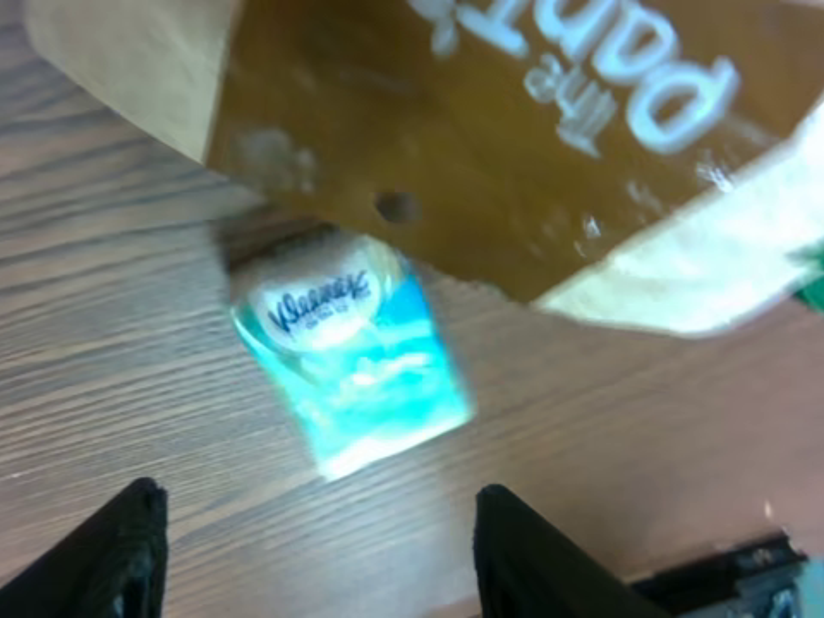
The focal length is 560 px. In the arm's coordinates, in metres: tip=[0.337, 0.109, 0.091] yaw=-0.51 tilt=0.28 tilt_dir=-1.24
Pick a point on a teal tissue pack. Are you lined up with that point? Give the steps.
Teal tissue pack: pixel (333, 323)
Spot straight below the gripper: (282, 292)
Error right in the picture ≈ 0.012 m
Error up in the picture ≈ -0.008 m
Picture right, in the arm's axes = (cos(yaw), sin(yaw)) = (cos(-0.51), sin(-0.51)) = (0.873, -0.488)
Picture up, in the arm's axes = (-sin(yaw), cos(yaw)) = (0.488, 0.873)
Move = error right × picture right + error up × picture up = 0.012 × (0.873, -0.488) + (-0.008) × (0.488, 0.873) = (0.007, -0.013) m
New position = tip + move = (0.337, 0.109) + (0.007, -0.013) = (0.344, 0.096) m
Distance to move = √(0.007² + (-0.013)²) = 0.015 m
Lined up (within 0.02 m)? 0.015 < 0.02, so yes
